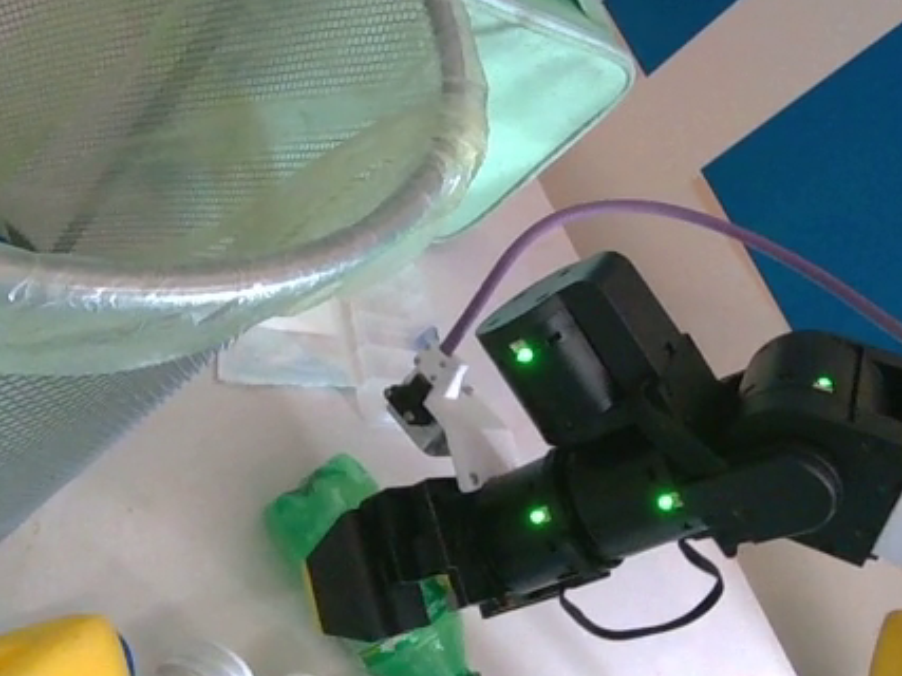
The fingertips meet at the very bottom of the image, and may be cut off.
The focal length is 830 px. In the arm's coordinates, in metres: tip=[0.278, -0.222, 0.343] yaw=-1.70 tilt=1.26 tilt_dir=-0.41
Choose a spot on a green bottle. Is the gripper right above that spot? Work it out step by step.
Green bottle: at (423, 662)
Spot straight below the gripper: below the image
Error right in the image: about 0.194 m
Error up in the image: about 0.122 m
Image right, in the arm's axes = (cos(yaw), sin(yaw)) = (cos(-1.70), sin(-1.70)) = (-0.129, -0.992)
Image up, in the arm's axes = (-sin(yaw), cos(yaw)) = (0.992, -0.129)
Move = error right * image right + error up * image up = 0.194 * (-0.129, -0.992) + 0.122 * (0.992, -0.129) = (0.096, -0.208) m
New position = tip + move = (0.278, -0.222) + (0.096, -0.208) = (0.374, -0.430) m
Length of the move = sqrt(0.096^2 + (-0.208)^2) = 0.229 m
Lined up (within 0.02 m)? 0.229 >= 0.02, so no
